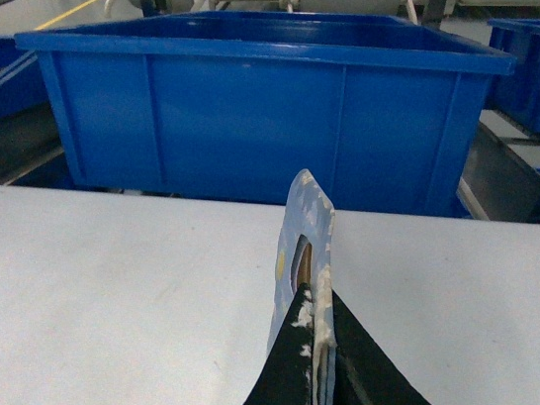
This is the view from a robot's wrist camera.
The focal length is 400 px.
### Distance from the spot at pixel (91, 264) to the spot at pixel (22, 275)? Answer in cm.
5.2cm

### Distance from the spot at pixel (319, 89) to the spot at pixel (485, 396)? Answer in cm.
27.8cm

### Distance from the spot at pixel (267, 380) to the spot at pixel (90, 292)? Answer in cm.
27.3cm

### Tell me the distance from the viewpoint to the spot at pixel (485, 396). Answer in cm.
23.6cm

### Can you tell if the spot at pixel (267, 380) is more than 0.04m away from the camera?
Yep

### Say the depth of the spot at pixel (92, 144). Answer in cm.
44.9cm

